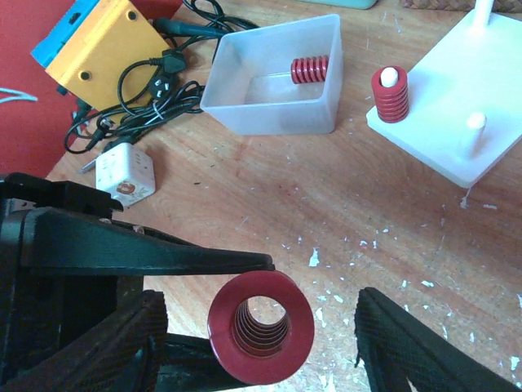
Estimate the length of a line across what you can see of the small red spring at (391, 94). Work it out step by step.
Actual size: about 2.8 cm
Opposite edges: (374, 96), (407, 93)
Size in the image = sqrt((407 - 374)^2 + (96 - 93)^2) = 33 px
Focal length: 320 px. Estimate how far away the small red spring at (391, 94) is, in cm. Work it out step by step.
Distance from the camera = focal length * actual size / size in the image = 320 * 2.8 / 33 = 27.2 cm
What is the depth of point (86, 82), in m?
0.431
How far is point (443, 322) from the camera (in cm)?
25.3
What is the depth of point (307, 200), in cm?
34.0
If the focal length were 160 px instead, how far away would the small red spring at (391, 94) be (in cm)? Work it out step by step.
Distance from the camera = focal length * actual size / size in the image = 160 * 2.8 / 33 = 13.6 cm
